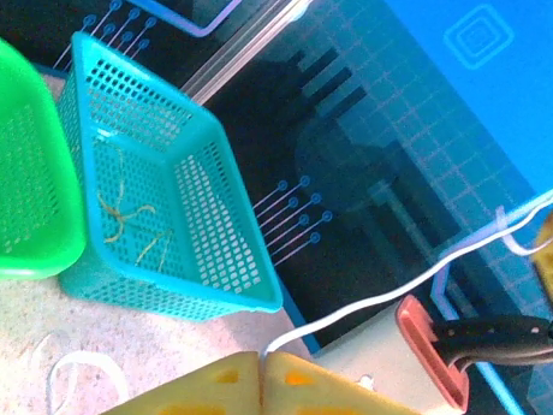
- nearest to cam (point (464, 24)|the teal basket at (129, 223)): the teal basket at (129, 223)
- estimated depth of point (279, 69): 845 millimeters
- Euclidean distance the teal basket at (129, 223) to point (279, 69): 422 millimeters
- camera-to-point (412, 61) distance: 739 millimeters
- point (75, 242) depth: 366 millimeters
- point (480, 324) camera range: 584 millimeters
